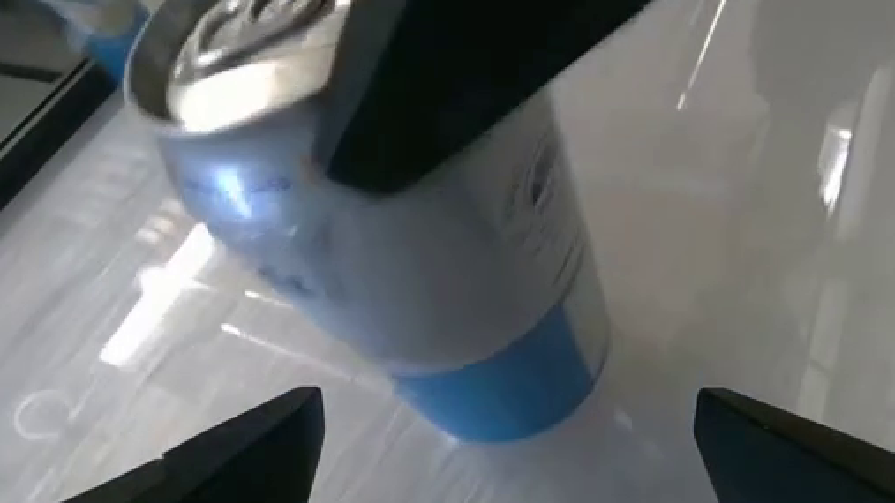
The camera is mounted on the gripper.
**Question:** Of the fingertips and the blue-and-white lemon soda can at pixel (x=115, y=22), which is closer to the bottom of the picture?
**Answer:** The fingertips

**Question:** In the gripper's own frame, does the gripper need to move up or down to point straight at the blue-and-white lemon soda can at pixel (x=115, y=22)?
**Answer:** Up

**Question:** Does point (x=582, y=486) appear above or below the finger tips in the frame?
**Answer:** Below

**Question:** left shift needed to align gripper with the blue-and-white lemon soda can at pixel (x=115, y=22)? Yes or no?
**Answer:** Yes

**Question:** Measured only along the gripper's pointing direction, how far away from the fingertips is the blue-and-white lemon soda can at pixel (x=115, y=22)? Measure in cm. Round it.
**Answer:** ~20 cm

